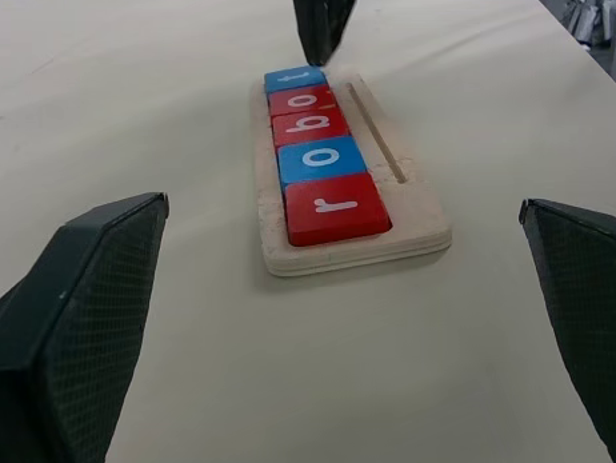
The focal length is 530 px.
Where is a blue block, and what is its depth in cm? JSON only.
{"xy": [334, 156], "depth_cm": 23.2}
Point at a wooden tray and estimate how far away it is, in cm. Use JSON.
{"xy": [420, 230], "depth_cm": 19.1}
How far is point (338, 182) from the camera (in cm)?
21.4
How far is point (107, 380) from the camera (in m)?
0.073
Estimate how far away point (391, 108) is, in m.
0.301
